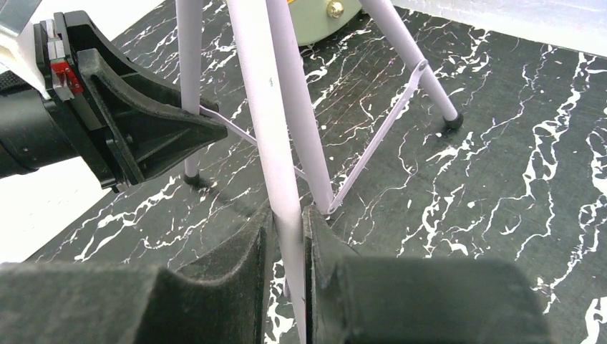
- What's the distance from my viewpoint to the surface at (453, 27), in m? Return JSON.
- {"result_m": 0.441}
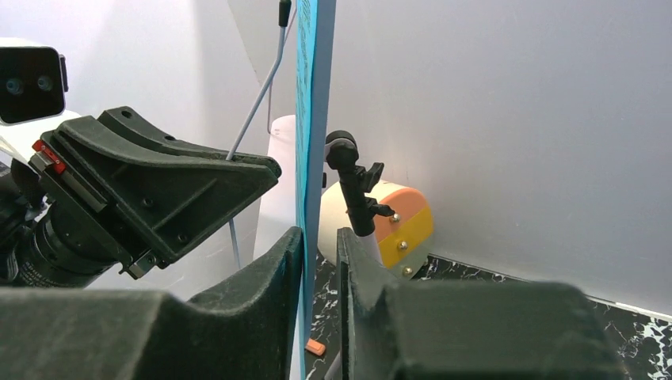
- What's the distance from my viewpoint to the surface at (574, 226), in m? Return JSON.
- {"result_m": 0.637}
